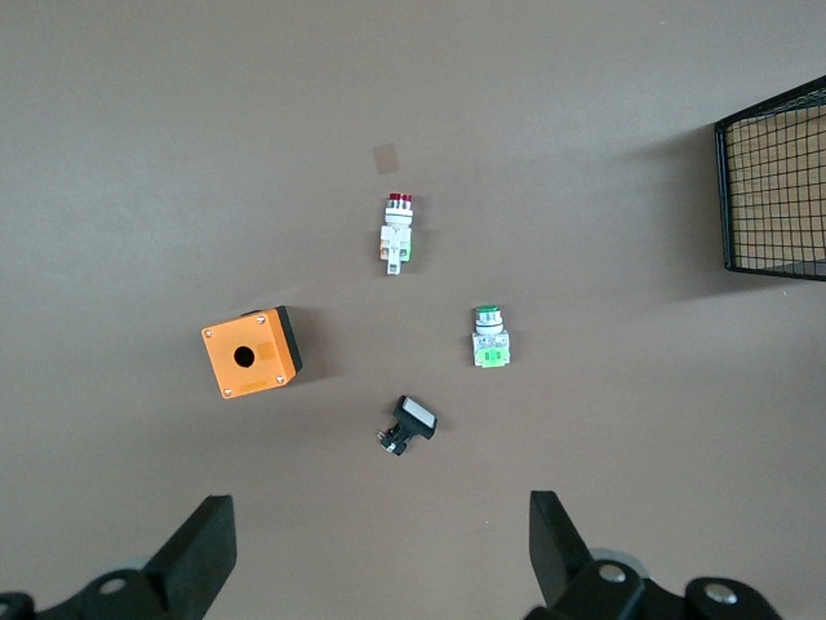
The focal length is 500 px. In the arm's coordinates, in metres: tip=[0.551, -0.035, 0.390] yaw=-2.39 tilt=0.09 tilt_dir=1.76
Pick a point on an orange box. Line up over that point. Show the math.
Orange box: at (251, 349)
Where the gripper would land: (425, 312)
Offset right in the image ≈ -0.174 m
Offset up in the image ≈ -0.025 m
Image right, in the arm's axes = (cos(yaw), sin(yaw)) = (cos(-2.39), sin(-2.39)) = (-0.731, -0.683)
Image up, in the arm's axes = (-sin(yaw), cos(yaw)) = (0.683, -0.731)
Move = offset right × image right + offset up × image up = -0.174 × (-0.731, -0.683) + (-0.025) × (0.683, -0.731) = (0.110, 0.137) m
New position = tip + move = (0.551, -0.035) + (0.110, 0.137) = (0.661, 0.102) m
Length of the move = √(0.110² + 0.137²) = 0.176 m
Already lined up (within 0.02 m)? 0.176 ≥ 0.02, so no
